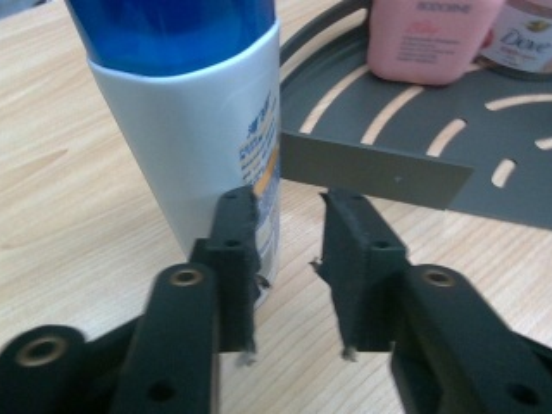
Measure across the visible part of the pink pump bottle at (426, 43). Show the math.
True span ≈ 6.9 cm
Endpoints: (370, 43), (483, 43)
Apparent span = 483 - 370 = 113 px
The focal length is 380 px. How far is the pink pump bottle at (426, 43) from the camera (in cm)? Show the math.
Distance = focal length × true span / apparent span = 380 × 6.9 / 113 = 23.2 cm
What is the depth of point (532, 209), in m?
0.21
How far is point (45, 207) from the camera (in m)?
0.23
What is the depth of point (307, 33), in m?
0.26
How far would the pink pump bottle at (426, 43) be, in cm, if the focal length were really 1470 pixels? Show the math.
Distance = focal length × true span / apparent span = 1470 × 6.9 / 113 = 89.8 cm
